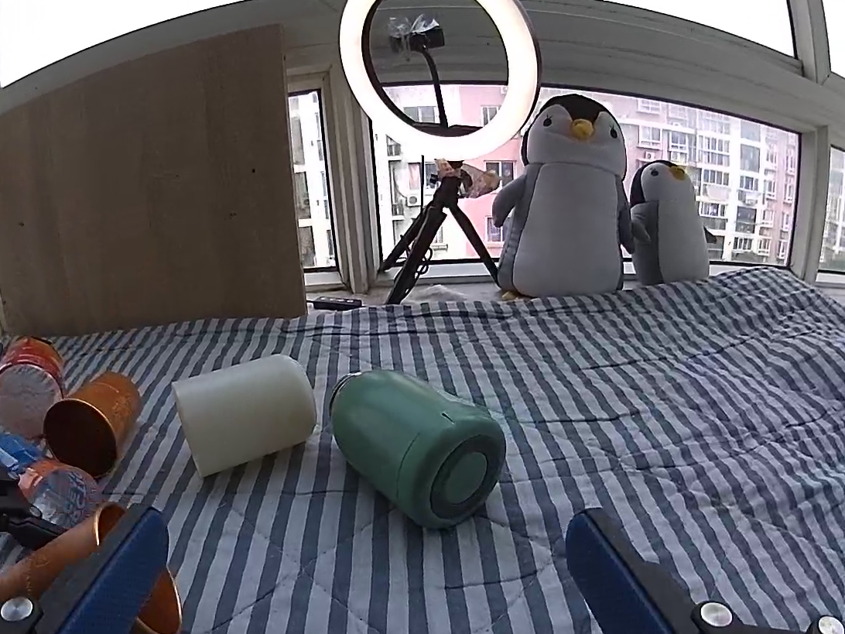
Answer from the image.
To crop this photo so the white cylinder at (244, 412) is cut out but the green flask stays in, which side should be trimmed: right or left?
=> left
Which way would a fan aimed from the green flask at the white cylinder at (244, 412) push the air, right or left as seen by the camera?
=> left
